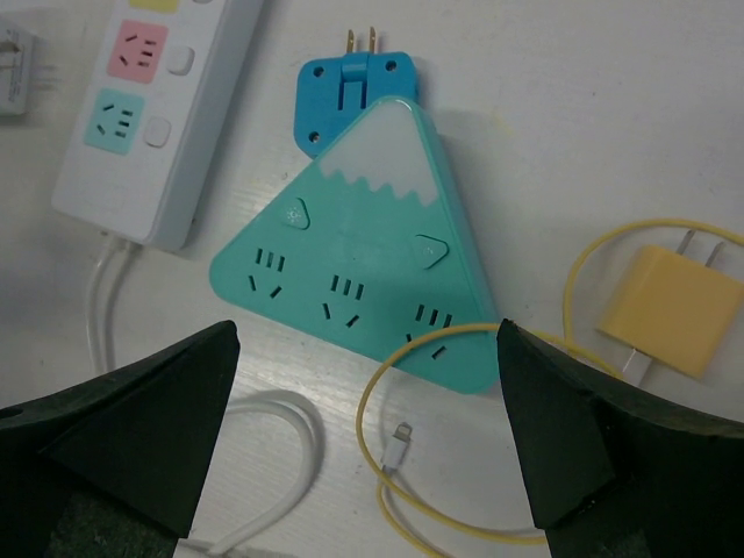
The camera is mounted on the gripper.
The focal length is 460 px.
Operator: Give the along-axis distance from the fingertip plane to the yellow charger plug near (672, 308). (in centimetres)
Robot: 2.7cm
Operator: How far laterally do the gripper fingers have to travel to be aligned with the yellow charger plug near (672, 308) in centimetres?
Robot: 12.3cm to the right
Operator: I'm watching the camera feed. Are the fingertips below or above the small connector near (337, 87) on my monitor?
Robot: below
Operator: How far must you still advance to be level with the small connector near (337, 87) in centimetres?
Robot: 14.8cm
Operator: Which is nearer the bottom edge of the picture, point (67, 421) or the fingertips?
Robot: point (67, 421)
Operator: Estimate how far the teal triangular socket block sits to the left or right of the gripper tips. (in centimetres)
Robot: 0.4cm to the left
